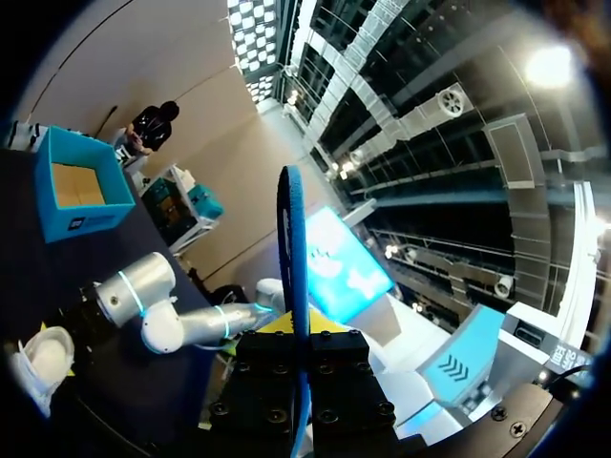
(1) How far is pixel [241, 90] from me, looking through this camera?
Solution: approximately 191.3 centimeters
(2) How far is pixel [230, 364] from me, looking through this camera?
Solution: approximately 171.2 centimeters
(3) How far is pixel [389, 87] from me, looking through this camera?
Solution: approximately 366.9 centimeters
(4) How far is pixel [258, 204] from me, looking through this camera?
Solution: approximately 223.0 centimeters
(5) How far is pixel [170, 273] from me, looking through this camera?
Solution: approximately 36.5 centimeters
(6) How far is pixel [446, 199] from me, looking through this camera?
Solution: approximately 424.3 centimeters
